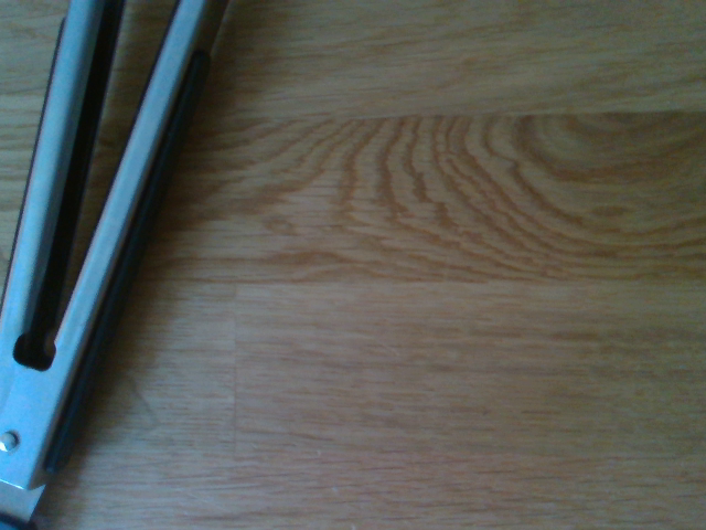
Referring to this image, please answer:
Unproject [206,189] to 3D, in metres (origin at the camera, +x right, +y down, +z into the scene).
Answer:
(-0.046, -0.022, 0.209)

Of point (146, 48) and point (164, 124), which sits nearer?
point (164, 124)

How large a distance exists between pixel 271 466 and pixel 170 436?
1.27 inches

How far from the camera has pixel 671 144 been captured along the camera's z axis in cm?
20.5

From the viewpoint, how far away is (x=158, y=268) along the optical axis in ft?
0.682

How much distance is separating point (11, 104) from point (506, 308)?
0.167 m

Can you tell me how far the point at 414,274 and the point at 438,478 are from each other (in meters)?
0.062

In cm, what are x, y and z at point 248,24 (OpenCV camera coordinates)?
(-3.3, -7.3, 21.0)

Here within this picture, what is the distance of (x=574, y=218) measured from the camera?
20.4cm

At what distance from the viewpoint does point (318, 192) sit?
207mm

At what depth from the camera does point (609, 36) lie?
207 millimetres

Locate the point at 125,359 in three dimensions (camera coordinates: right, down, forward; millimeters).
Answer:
(-70, 31, 207)

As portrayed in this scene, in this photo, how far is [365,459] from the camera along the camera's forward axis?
0.203 m

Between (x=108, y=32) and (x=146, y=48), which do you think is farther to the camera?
(x=146, y=48)

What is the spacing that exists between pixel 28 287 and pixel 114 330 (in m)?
0.026

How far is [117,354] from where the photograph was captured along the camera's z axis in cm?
20.7

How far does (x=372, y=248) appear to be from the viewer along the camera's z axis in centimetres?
20.6

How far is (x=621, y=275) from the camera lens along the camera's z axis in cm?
20.3
